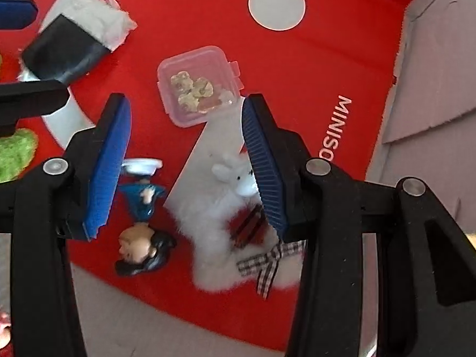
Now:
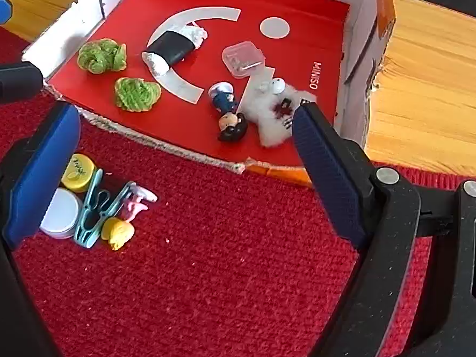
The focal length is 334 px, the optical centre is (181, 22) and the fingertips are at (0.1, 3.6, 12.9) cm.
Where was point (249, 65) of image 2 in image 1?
[207, 98]
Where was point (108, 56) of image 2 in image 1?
out of view
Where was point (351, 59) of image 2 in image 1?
[415, 103]
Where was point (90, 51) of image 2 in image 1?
out of view
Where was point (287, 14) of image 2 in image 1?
out of view
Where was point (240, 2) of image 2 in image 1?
out of view
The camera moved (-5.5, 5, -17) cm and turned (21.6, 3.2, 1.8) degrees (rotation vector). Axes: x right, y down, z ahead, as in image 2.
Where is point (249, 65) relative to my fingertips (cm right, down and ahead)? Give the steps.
In image 1: (207, 98)
Lens distortion: small
With the camera's turn undone = (207, 98) rotated by (-21.6, -3.2, -1.8) degrees = (196, 250)
Disparity in y = 250 - 65 = 185 px
Pixels from centre = 250 - 22 = 228 px
Depth = (focal length * move down - pixels from centre * move ahead) / disparity = (334 * 5 - 228 * (-17)) / 185 = (1670 - (-3876)) / 185 = 5546 / 185 = 30.0 cm
Right of the camera: about 6.2 cm
Down from the camera: about 4.0 cm
Offset = (right, down, depth) - fingertips = (6.2, 4.0, 30.0) - (0.1, 3.6, 12.9) = (6.1, 0.4, 17.1) cm
Between the fingers? no
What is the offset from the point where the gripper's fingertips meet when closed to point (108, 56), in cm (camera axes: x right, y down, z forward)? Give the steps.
In image 1: out of view, so can't triangulate
Depth: about 29.7 cm
Right of the camera: about -6.7 cm
Down from the camera: about 3.1 cm
Offset = (right, down, depth) - fingertips = (-6.7, 3.1, 29.7) - (0.1, 3.6, 12.9) = (-6.8, -0.5, 16.8) cm
Between the fingers? no
